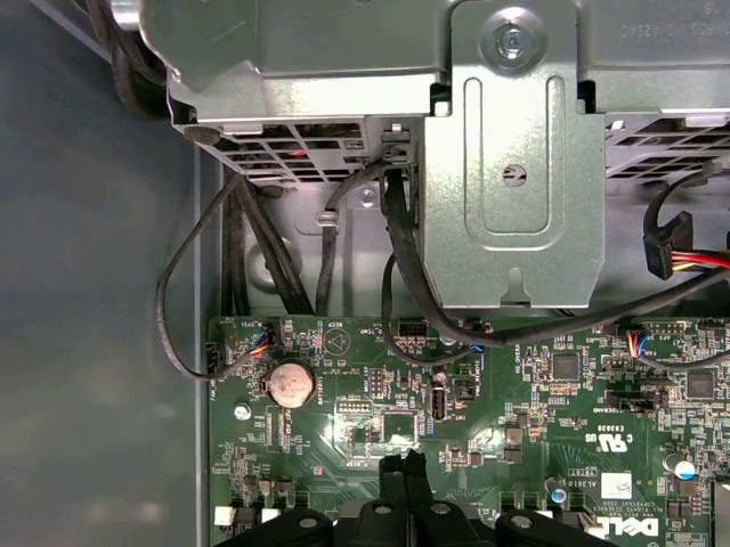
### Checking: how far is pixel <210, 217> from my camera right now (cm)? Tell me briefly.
Looking through the camera, pixel <210, 217> is about 18.7 centimeters away.

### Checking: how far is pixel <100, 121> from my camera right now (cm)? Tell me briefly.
Looking through the camera, pixel <100, 121> is about 13.6 centimeters away.

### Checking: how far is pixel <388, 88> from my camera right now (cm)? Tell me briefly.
Looking through the camera, pixel <388, 88> is about 12.5 centimeters away.

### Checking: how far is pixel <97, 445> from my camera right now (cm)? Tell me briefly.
Looking through the camera, pixel <97, 445> is about 13.7 centimeters away.

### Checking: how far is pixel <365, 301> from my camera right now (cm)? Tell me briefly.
Looking through the camera, pixel <365, 301> is about 21.8 centimeters away.

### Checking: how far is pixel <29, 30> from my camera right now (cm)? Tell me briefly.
Looking through the camera, pixel <29, 30> is about 11.1 centimeters away.

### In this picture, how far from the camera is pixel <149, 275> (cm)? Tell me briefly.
In this image, the depth of pixel <149, 275> is roughly 16.5 centimeters.

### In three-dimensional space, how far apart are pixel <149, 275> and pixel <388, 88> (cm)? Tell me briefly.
The 3D distance between pixel <149, 275> and pixel <388, 88> comes to 10.7 centimeters.

